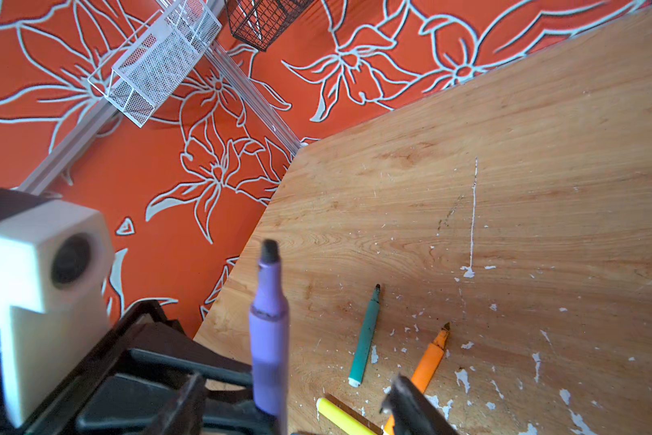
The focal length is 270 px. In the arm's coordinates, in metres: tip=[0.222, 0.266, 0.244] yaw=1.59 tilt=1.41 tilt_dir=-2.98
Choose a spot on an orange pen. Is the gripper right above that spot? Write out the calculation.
Orange pen: at (429, 361)
Going straight down, the gripper lands: below the image
Error right in the image ≈ -0.013 m
Error up in the image ≈ 0.094 m
Image right, in the arm's axes = (cos(yaw), sin(yaw)) = (cos(1.59), sin(1.59)) = (-0.019, 1.000)
Image up, in the arm's axes = (-sin(yaw), cos(yaw)) = (-1.000, -0.019)
Move = error right · image right + error up · image up = -0.013 · (-0.019, 1.000) + 0.094 · (-1.000, -0.019) = (-0.094, -0.015) m
Target = tip + move = (0.222, 0.266) + (-0.094, -0.015) = (0.128, 0.251) m
Length of the move = √((-0.094)² + (-0.015)²) = 0.095 m
Lined up (within 0.02 m)? 0.095 ≥ 0.02, so no
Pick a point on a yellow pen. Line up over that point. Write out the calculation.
Yellow pen: at (332, 412)
Going straight down, the gripper lands: below the image
Error right in the image ≈ -0.136 m
Error up in the image ≈ 0.082 m
Image right, in the arm's axes = (cos(yaw), sin(yaw)) = (cos(1.59), sin(1.59)) = (-0.019, 1.000)
Image up, in the arm's axes = (-sin(yaw), cos(yaw)) = (-1.000, -0.019)
Move = error right · image right + error up · image up = -0.136 · (-0.019, 1.000) + 0.082 · (-1.000, -0.019) = (-0.079, -0.138) m
Target = tip + move = (0.222, 0.266) + (-0.079, -0.138) = (0.143, 0.128) m
Length of the move = √((-0.079)² + (-0.138)²) = 0.159 m
Lined up already (within 0.02 m)? 0.159 ≥ 0.02, so no
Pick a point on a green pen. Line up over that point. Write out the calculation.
Green pen: at (370, 319)
Going straight down, the gripper lands: below the image
Error right in the image ≈ -0.064 m
Error up in the image ≈ 0.163 m
Image right, in the arm's axes = (cos(yaw), sin(yaw)) = (cos(1.59), sin(1.59)) = (-0.019, 1.000)
Image up, in the arm's axes = (-sin(yaw), cos(yaw)) = (-1.000, -0.019)
Move = error right · image right + error up · image up = -0.064 · (-0.019, 1.000) + 0.163 · (-1.000, -0.019) = (-0.162, -0.067) m
Target = tip + move = (0.222, 0.266) + (-0.162, -0.067) = (0.060, 0.199) m
Length of the move = √((-0.162)² + (-0.067)²) = 0.175 m
Lined up already (within 0.02 m)? 0.175 ≥ 0.02, so no
